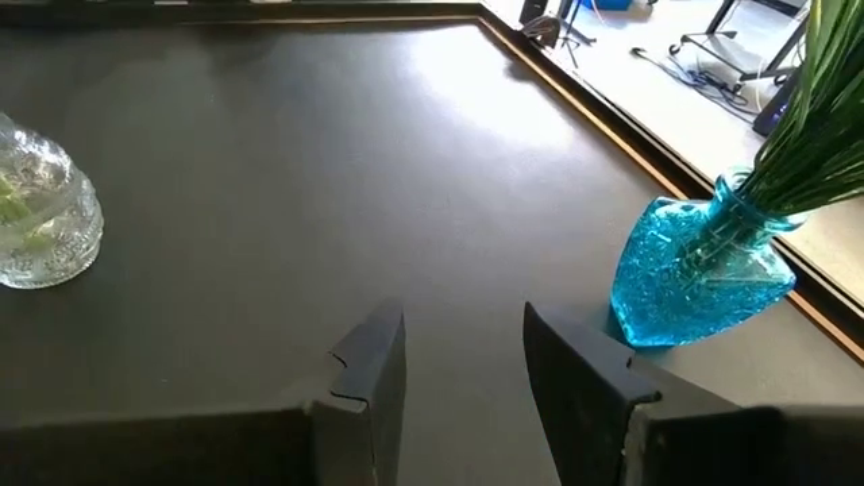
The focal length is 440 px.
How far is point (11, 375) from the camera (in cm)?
22.6
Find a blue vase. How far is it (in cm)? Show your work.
Location: (704, 274)
Opposite edges: (612, 293), (802, 223)
Size in pixels = sqrt((802 - 612)^2 + (293 - 223)^2) = 202 px
Actual size ≈ 12.1 cm
Distance from the camera = focal length * actual size / size in pixels = 440 * 12.1 / 202 = 26.4 cm
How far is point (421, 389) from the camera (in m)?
0.261
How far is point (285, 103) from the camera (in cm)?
43.0
